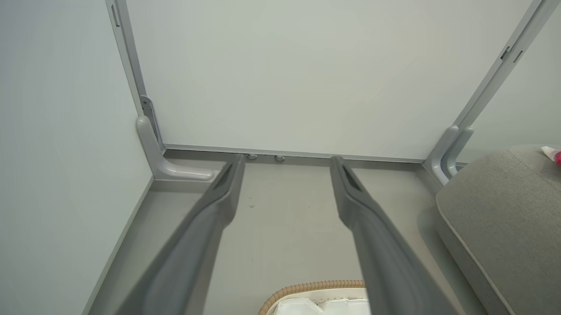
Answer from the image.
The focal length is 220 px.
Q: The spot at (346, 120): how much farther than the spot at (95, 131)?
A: 32.7 centimeters
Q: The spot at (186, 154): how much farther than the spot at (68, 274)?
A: 45.6 centimeters
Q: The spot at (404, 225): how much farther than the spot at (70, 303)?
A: 35.8 centimeters
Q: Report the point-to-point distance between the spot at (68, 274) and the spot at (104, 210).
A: 10.9 centimeters
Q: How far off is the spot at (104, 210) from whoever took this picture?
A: 36.6 centimeters
